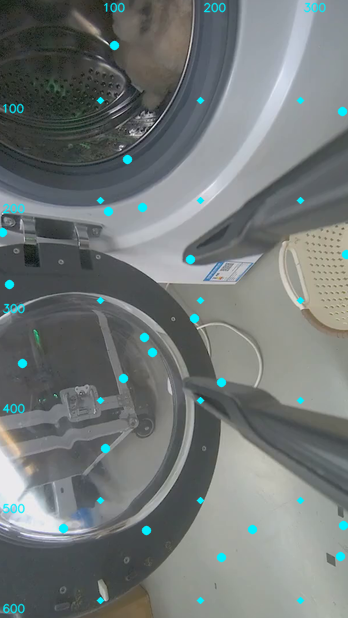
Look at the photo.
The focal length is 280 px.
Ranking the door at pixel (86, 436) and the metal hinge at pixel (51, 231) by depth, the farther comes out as the metal hinge.
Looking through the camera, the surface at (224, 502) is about 33 in away.
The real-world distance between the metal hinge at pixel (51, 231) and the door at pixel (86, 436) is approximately 12 in.
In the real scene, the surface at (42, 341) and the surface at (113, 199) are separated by 9 in, point to point.
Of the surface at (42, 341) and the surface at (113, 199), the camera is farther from the surface at (113, 199).
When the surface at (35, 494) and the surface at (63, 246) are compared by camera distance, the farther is the surface at (63, 246).
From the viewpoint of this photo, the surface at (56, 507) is 12 in away.
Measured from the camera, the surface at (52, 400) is 12 in away.
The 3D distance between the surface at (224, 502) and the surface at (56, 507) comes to 28 in.
